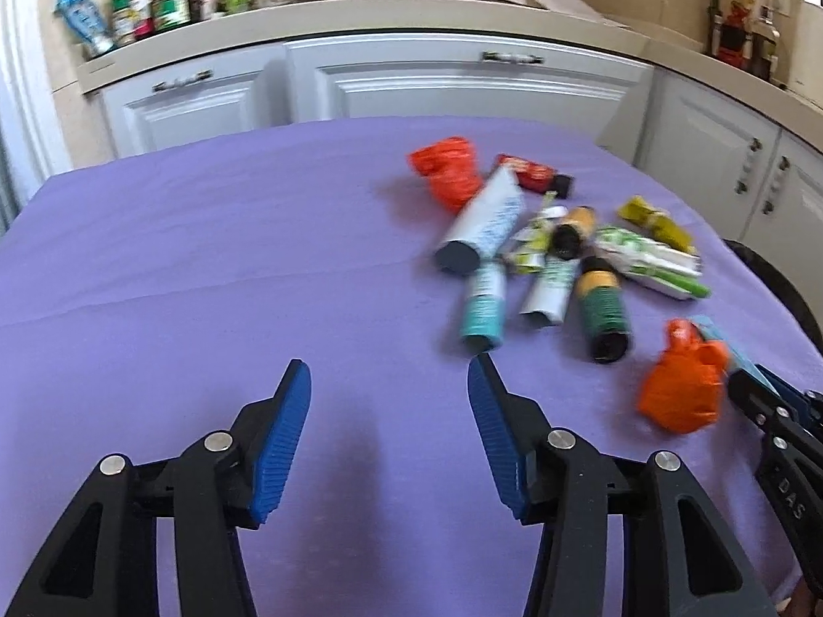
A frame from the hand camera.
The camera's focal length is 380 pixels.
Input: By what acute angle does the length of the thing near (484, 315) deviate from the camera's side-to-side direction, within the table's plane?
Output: around 76 deg
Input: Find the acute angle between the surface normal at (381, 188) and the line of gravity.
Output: around 0 deg
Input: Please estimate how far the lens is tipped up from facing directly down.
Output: around 44 deg
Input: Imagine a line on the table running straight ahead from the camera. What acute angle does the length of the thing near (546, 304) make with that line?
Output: around 28 deg
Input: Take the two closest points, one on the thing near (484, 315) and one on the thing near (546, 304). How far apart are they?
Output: around 9 mm
